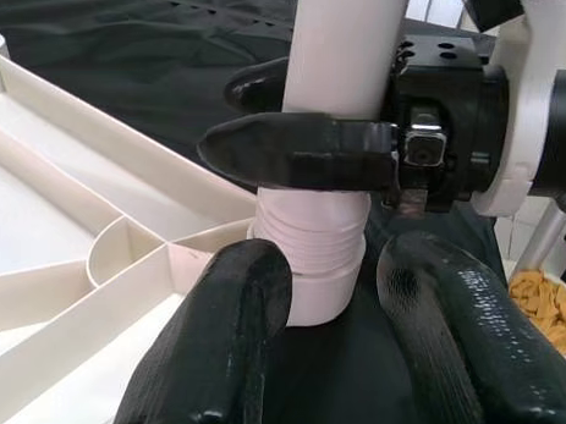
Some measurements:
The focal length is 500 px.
<question>Depth reading at the corner socket at (309, 275)? Tell me briefly.</question>
<answer>Looks like 21 cm.</answer>
<question>Taking depth into account, what's the distance between the spot at (161, 384) and the spot at (307, 276)? Tell me briefly.</question>
<answer>About 15 cm, straight-line.</answer>
<question>How far is the corner socket at (309, 275) located from the spot at (88, 385)? Tell me briefly.</question>
<answer>Somewhere around 10 cm.</answer>
<question>From this vantage point, how far off is the spot at (161, 384)? Tell me briefly.</question>
<answer>About 6 cm.</answer>
<question>In three-dimensional space, how far apart are the spot at (494, 163) and the spot at (302, 320)? Tell me briefly.</question>
<answer>My estimate is 11 cm.</answer>
